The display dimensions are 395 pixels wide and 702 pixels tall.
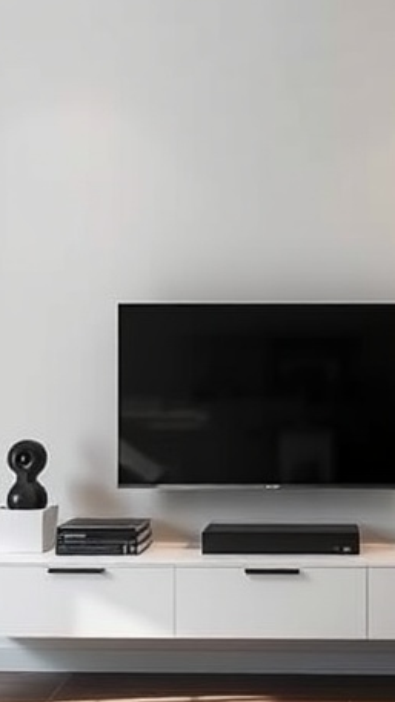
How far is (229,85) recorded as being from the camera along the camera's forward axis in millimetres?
4813

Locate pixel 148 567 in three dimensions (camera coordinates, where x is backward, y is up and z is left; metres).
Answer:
(-4.42, -0.72, 0.16)

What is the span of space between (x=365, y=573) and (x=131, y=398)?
1.04 m

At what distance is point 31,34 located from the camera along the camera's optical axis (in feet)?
16.0

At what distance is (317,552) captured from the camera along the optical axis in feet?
14.5

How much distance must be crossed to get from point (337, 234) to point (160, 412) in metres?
0.90

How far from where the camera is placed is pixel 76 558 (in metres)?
4.44

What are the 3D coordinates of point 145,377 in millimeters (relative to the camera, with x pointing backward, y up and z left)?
(-4713, -93, 183)

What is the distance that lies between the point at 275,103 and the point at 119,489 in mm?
1497

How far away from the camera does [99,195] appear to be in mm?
4850

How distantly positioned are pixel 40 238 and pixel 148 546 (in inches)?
46.3

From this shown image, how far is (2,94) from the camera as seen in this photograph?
489cm

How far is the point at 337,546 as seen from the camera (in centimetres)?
443

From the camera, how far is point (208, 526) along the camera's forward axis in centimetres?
466

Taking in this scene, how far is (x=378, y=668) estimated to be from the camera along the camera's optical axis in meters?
4.69

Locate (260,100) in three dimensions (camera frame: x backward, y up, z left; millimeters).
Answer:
(-4805, 899, -227)

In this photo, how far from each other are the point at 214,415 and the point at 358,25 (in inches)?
58.7

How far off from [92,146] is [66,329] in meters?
0.67
